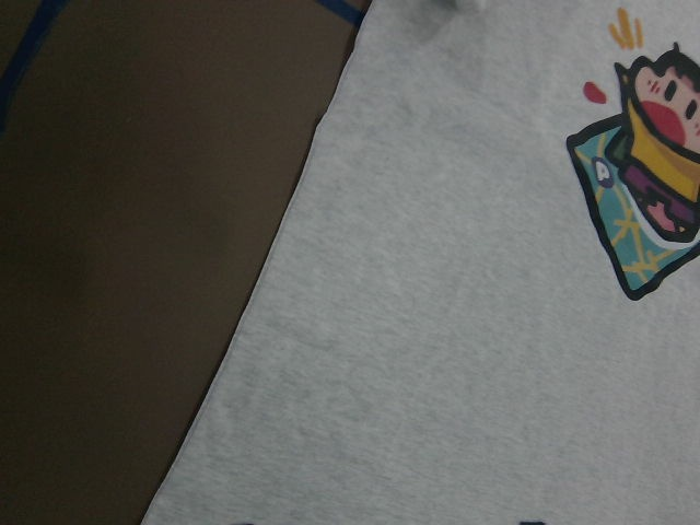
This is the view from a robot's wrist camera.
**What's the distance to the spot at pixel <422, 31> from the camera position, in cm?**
31.3 cm

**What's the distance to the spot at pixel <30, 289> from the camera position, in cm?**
23.1 cm

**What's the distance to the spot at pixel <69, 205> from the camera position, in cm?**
23.7 cm

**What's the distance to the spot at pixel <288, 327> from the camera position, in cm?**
27.9 cm

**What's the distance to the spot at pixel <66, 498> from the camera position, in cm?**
23.6 cm

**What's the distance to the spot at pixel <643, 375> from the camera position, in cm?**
39.1 cm

